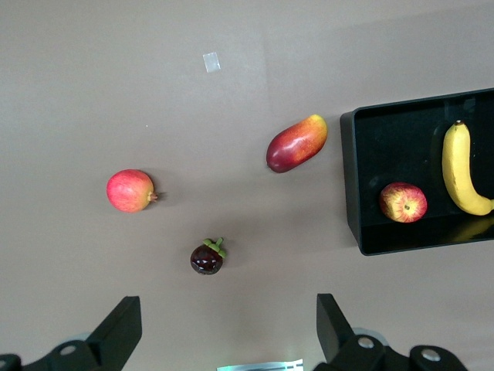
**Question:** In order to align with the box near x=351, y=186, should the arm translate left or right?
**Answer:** Right, I think.

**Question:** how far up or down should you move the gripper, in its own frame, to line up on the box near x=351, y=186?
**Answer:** Move 3.6 centimetres up.

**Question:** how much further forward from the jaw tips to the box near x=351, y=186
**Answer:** I'd say 34.3 centimetres.

